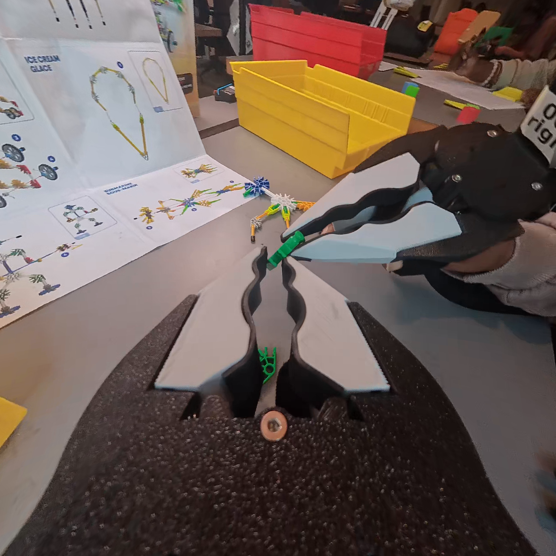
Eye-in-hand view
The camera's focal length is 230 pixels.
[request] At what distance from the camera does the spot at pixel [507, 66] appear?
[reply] 0.823 m
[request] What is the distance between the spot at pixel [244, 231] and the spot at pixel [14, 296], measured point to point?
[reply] 0.225 m
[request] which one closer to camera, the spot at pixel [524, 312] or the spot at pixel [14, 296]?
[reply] The spot at pixel [14, 296]
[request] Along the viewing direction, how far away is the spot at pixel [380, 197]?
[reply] 0.158 m
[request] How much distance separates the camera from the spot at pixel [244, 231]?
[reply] 0.299 m
